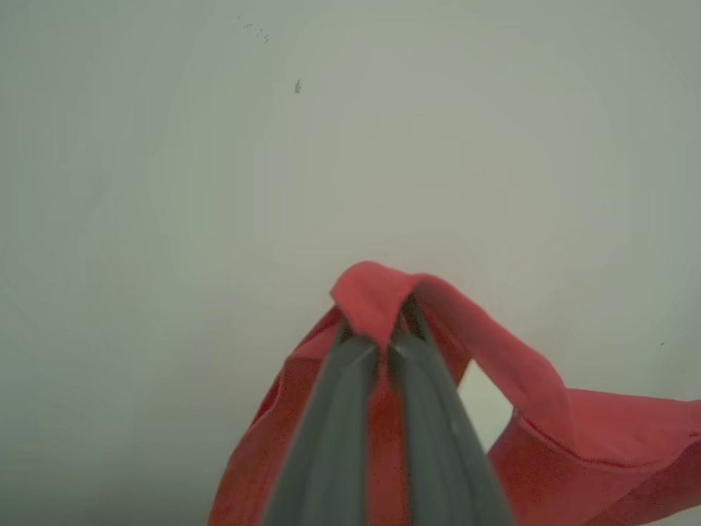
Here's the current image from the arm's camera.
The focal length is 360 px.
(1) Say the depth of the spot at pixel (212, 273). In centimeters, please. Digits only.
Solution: 25.7
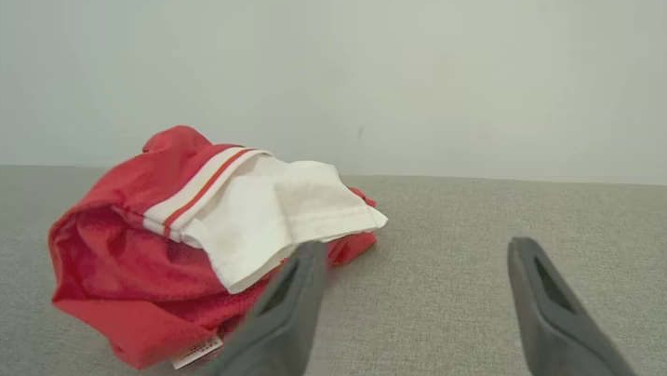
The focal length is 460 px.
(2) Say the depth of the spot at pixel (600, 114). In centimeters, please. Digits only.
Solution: 58.8
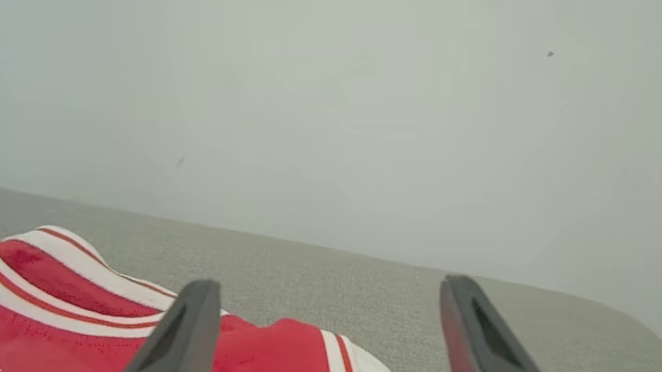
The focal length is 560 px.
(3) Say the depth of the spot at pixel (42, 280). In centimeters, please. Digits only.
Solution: 27.3
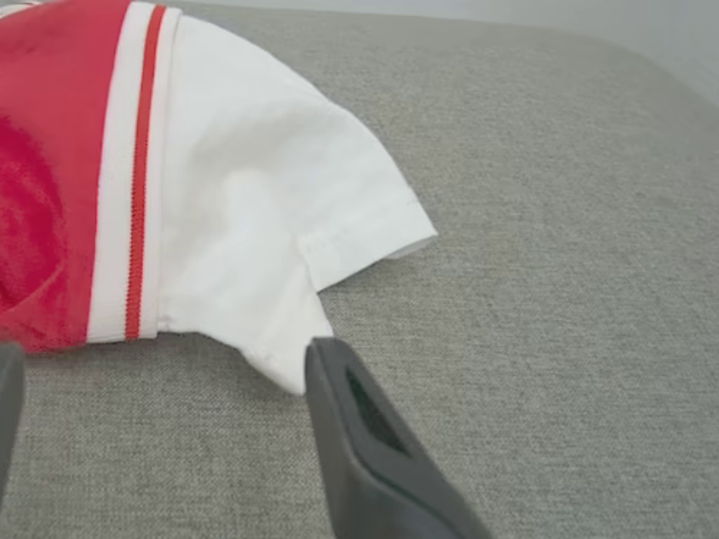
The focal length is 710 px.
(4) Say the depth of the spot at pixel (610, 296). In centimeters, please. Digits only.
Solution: 26.0
